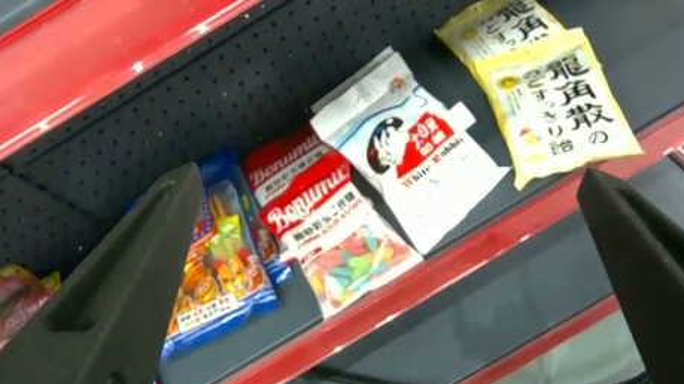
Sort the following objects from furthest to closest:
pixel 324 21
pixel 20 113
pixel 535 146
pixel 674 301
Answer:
pixel 324 21, pixel 535 146, pixel 20 113, pixel 674 301

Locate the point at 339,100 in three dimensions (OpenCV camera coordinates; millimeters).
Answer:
(-3, -112, 612)

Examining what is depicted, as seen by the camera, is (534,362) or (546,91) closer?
(546,91)

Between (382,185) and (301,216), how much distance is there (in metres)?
0.100

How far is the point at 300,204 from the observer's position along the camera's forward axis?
1.897ft

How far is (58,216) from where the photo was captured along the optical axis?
67.0 cm

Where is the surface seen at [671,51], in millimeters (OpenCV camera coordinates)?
(389, -166, 571)

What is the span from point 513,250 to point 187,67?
25.34 inches

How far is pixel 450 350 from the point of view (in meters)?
0.864

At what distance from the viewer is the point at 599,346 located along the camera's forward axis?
2.890 feet

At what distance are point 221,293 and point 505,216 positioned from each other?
0.334m

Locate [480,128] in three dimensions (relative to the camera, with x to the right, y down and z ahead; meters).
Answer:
(0.168, -0.075, 0.592)

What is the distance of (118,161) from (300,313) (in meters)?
0.313

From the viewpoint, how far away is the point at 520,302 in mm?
863

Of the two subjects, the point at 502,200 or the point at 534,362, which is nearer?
the point at 502,200

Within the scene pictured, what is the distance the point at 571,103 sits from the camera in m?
0.550

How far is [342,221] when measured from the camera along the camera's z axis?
559 millimetres

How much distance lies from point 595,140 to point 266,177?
398 mm

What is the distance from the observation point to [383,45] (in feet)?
2.226

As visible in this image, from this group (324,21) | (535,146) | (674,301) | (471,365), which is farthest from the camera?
(471,365)

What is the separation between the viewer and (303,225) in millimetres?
571

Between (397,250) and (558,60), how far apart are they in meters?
0.303

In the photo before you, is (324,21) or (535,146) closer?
(535,146)
